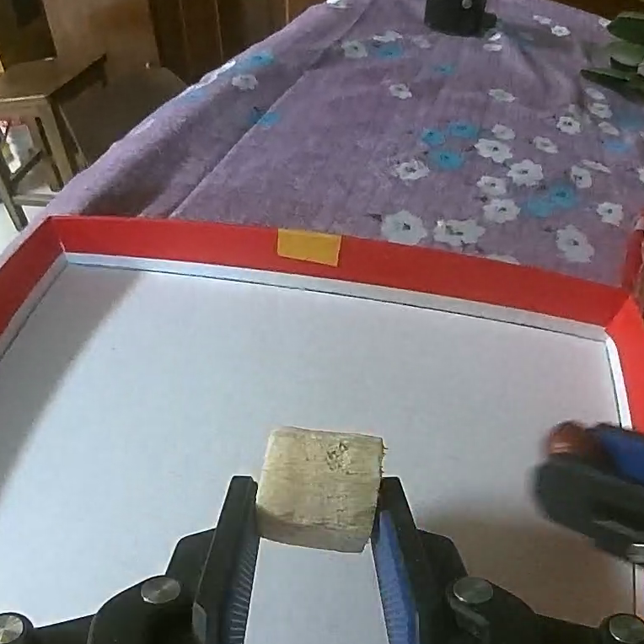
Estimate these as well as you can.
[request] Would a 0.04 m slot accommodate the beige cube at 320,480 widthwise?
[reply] Yes.
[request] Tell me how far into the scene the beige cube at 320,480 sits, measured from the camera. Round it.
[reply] Close to 0.11 m.
